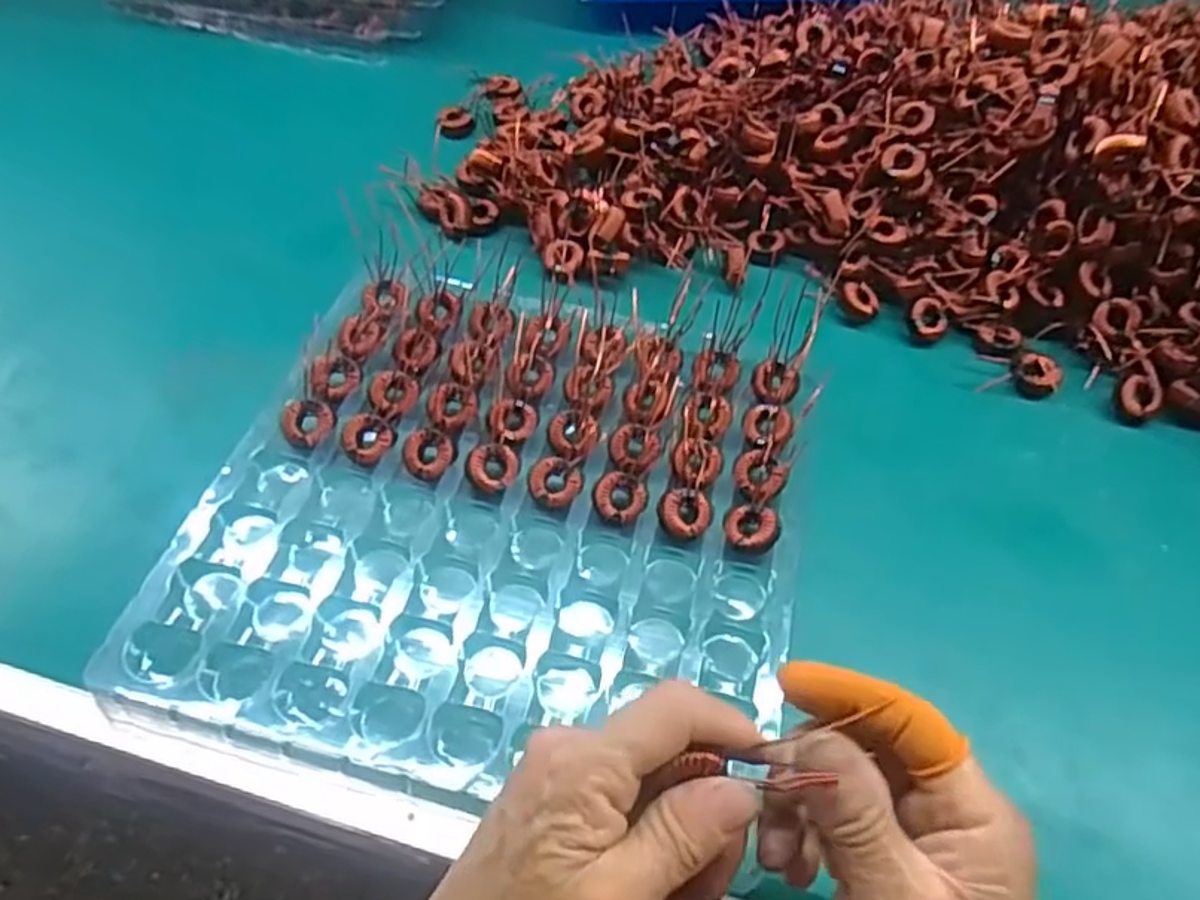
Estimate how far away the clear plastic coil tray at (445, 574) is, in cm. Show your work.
Opposite edges: (93, 654), (787, 654)
True size ≈ 35.1 cm
Apparent size = 787 - 93 = 694 px
Focal length ≈ 840 px
Depth = focal length * true size / apparent size = 840 * 35.1 / 694 = 42.5 cm
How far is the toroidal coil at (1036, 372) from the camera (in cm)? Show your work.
Opposite edges: (1010, 374), (1062, 374)
True size ≈ 3.2 cm
Apparent size = 1062 - 1010 = 52 px
Depth = focal length * true size / apparent size = 840 * 3.2 / 52 = 51.7 cm
